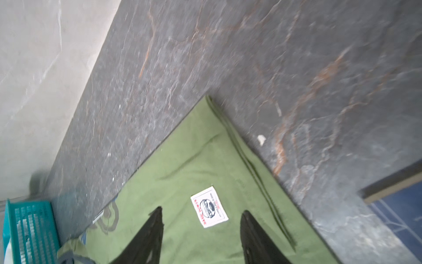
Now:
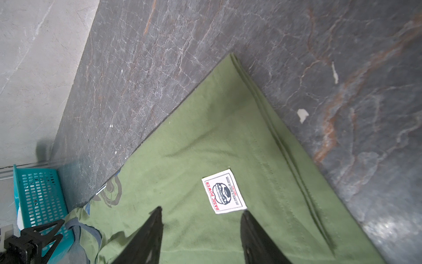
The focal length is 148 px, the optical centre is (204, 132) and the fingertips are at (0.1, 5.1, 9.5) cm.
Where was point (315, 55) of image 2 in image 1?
[264, 96]
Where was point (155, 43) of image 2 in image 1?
[148, 83]
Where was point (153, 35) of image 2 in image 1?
[146, 77]
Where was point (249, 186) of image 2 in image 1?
[228, 200]
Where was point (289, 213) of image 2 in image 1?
[260, 219]
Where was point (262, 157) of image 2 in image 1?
[235, 174]
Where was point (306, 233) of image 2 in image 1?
[273, 234]
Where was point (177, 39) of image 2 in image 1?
[166, 81]
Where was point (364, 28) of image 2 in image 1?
[291, 79]
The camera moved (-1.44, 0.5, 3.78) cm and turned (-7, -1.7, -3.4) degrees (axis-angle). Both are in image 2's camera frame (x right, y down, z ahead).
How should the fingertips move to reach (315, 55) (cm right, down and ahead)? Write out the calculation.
Same point in image 1: (264, 96)
Lens distortion: small
Corrected for the turn = (264, 96) rotated by (7, 1.7, 3.4) degrees = (274, 80)
Parallax in x = 274 - 315 = -41 px
Pixels from centre = 274 - 204 = 70 px
Depth = (focal length × move right - pixels from centre × move ahead) / parallax = (148 × (-1.44) - 70 × 3.78) / (-41) = (-213.12 - 264.6) / (-41) = -477.72 / (-41) = 11.7 cm
Right of the camera ≈ 8.8 cm
Down from the camera ≈ -5.7 cm
Offset = (right, down, depth) - fingertips = (8.8, -5.7, 11.7) - (0.1, 5.1, 9.5) = (8.7, -10.8, 2.2) cm
Between the fingers? no
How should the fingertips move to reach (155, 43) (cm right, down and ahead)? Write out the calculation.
Same point in image 1: (148, 83)
Lens distortion: small
Corrected for the turn = (148, 83) rotated by (7, 1.7, 3.4) degrees = (154, 59)
Parallax in y = 59 - 43 = 16 px
Pixels from centre = 59 - 132 = -73 px
Depth = (focal length × move down - pixels from centre × move ahead) / parallax = (148 × 0.5 - (-73) × 3.78) / 16 = (74 - (-275.94)) / 16 = 349.94 / 16 = 21.9 cm
Right of the camera ≈ -7.3 cm
Down from the camera ≈ -12.3 cm
Offset = (right, down, depth) - fingertips = (-7.3, -12.3, 21.9) - (0.1, 5.1, 9.5) = (-7.4, -17.4, 12.4) cm
Between the fingers? no
